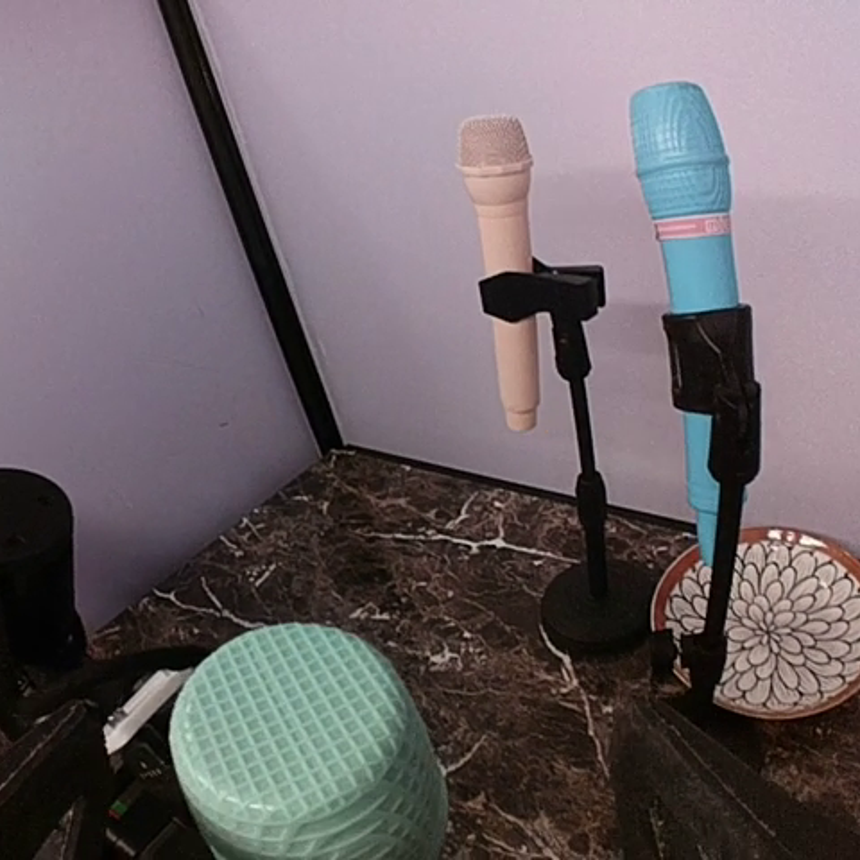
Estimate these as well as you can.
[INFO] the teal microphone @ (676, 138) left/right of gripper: right
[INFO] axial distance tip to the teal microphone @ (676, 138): 0.186m
